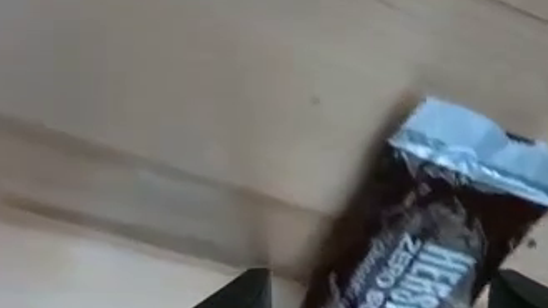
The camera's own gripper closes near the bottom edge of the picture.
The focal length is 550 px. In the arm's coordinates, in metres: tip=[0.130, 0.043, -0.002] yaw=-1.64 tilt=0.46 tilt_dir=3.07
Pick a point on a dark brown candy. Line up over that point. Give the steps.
Dark brown candy: at (423, 273)
Where the gripper would land: (395, 299)
Offset right in the picture ≈ 0.004 m
Offset up in the picture ≈ 0.011 m
Picture right, in the arm's axes = (cos(yaw), sin(yaw)) = (cos(-1.64), sin(-1.64)) = (-0.069, -0.998)
Picture up, in the arm's axes = (-sin(yaw), cos(yaw)) = (0.998, -0.069)
Move = offset right × picture right + offset up × picture up = 0.004 × (-0.069, -0.998) + 0.011 × (0.998, -0.069) = (0.011, -0.005) m
Goal = tip + move = (0.130, 0.043) + (0.011, -0.005) = (0.141, 0.038) m
Length of the move = √(0.011² + (-0.005)²) = 0.012 m
Lined up before the move (within 0.02 m)? 0.012 < 0.02, so yes
